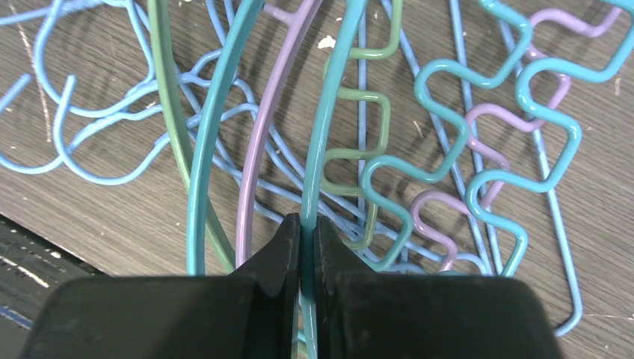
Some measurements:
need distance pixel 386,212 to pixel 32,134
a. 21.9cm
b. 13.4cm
a

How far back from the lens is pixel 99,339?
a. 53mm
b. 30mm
b

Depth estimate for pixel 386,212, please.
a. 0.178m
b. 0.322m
a

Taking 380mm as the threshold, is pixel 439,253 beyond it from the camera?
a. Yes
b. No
b

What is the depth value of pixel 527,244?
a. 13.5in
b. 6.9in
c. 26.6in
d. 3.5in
b

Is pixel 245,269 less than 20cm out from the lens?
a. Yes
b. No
a

